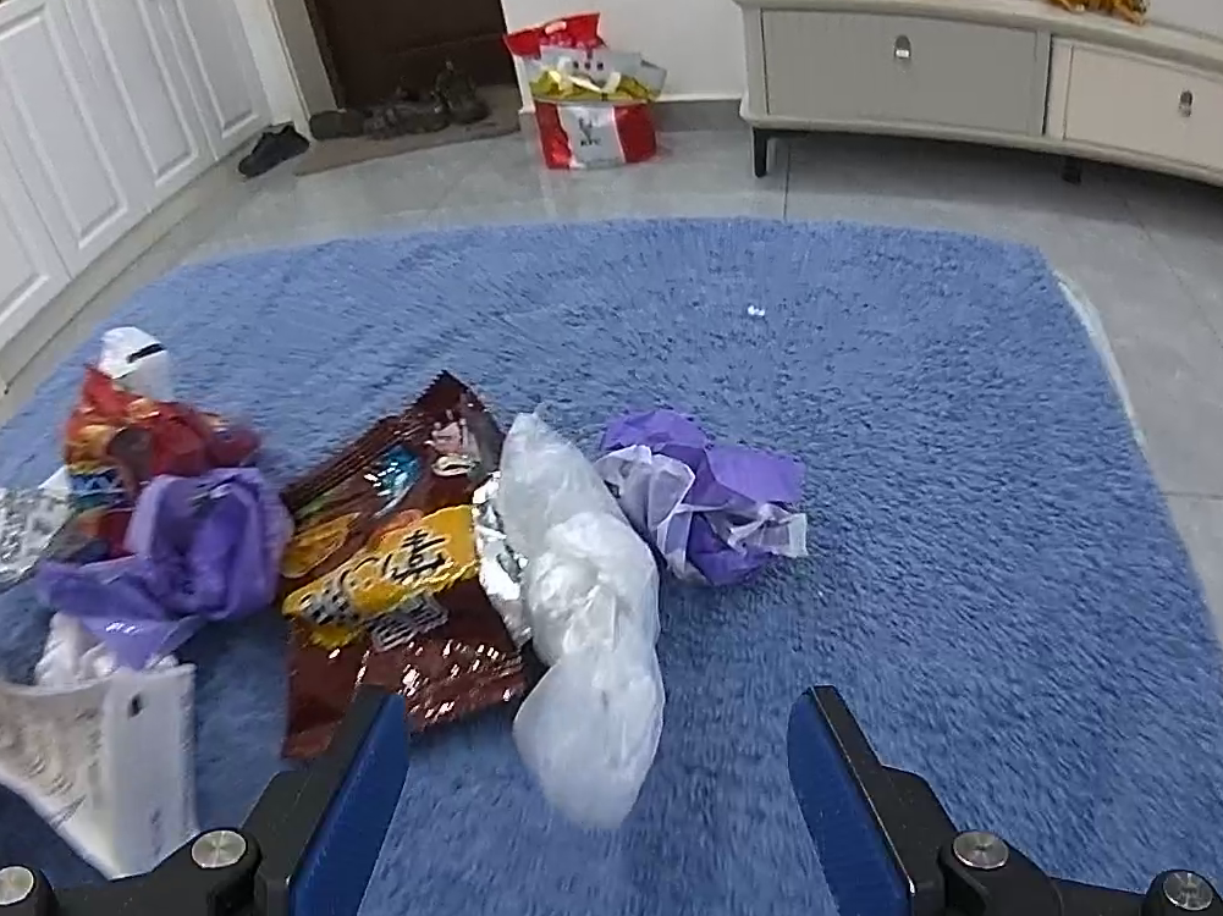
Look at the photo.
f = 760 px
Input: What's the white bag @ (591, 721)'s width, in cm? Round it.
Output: About 3 cm.
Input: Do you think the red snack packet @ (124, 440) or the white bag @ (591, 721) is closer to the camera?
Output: The white bag.
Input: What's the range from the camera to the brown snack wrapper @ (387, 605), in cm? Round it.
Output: About 19 cm.
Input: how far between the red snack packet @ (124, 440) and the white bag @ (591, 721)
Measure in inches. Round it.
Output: About 7 in.
